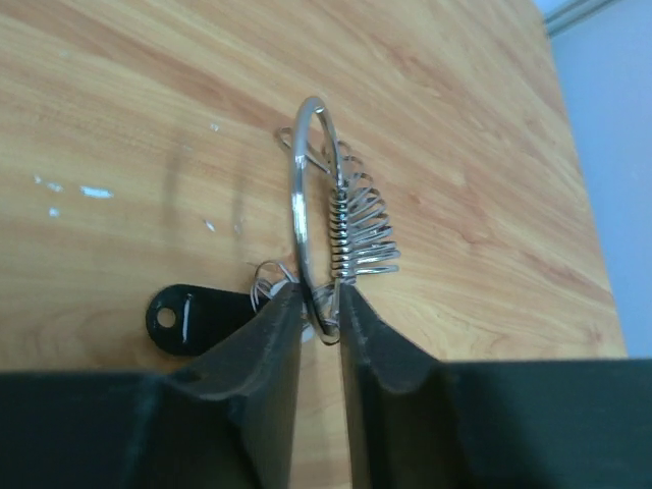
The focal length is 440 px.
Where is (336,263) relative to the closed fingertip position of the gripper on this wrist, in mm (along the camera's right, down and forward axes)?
(11, -9, 36)

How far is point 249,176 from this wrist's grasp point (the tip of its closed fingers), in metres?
0.06

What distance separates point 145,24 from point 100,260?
9.0 centimetres

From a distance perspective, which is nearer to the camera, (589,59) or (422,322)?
(422,322)

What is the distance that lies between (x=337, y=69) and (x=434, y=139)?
9.3 centimetres

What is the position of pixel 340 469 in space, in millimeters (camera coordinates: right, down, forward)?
(6, 85, 166)

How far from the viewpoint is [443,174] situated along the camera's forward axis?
0.29m

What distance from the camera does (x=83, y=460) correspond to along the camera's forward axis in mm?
34

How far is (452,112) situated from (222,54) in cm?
20.7

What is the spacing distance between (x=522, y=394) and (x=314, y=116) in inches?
7.58

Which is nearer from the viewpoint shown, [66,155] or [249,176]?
[66,155]

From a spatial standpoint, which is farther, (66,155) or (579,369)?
(66,155)

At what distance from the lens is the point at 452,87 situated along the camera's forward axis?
34.4 centimetres

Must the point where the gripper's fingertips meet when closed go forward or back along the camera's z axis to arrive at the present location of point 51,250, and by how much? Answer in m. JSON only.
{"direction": "back", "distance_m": 0.033}

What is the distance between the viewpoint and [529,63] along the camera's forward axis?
1.768 ft

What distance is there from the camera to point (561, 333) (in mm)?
371

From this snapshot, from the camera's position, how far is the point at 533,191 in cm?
41.6

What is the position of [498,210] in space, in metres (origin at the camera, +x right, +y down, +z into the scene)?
(0.136, -0.027, 0.344)

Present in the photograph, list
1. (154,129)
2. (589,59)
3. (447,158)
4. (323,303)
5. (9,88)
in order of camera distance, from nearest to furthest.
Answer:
1. (9,88)
2. (154,129)
3. (323,303)
4. (447,158)
5. (589,59)

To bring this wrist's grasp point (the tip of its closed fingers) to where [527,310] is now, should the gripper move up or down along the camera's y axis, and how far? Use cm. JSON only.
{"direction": "down", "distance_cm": 3.3}

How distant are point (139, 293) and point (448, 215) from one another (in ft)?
0.68

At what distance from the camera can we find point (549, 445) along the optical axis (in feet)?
0.10

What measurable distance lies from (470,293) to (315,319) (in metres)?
0.15

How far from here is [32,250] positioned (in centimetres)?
11.3

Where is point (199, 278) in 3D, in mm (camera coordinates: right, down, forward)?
(-42, 11, 145)

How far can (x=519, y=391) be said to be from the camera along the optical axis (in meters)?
0.04

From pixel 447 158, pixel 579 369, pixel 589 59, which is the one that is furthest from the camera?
pixel 589 59
